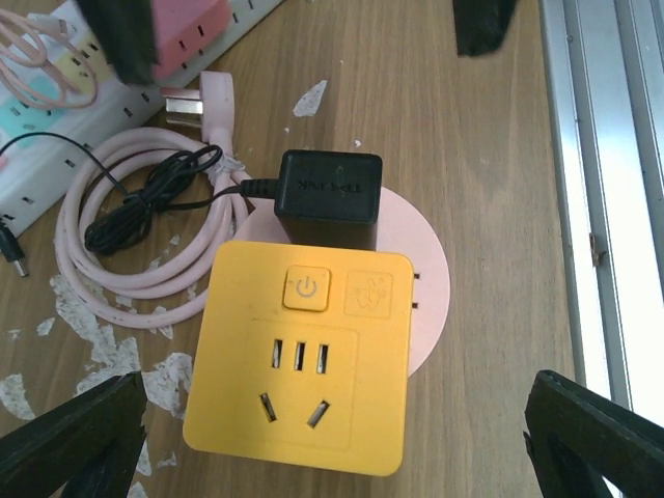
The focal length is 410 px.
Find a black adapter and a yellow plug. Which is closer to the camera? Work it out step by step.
Black adapter: pixel (328, 192), depth ≈ 13.6 cm
Yellow plug: pixel (301, 370), depth ≈ 11.0 cm
Compare the depths: 11.0 < 13.6
Answer: yellow plug
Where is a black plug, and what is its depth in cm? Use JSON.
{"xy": [17, 256], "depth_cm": 22.0}
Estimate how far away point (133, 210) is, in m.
0.206
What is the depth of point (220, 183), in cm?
21.6
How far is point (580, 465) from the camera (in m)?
0.077
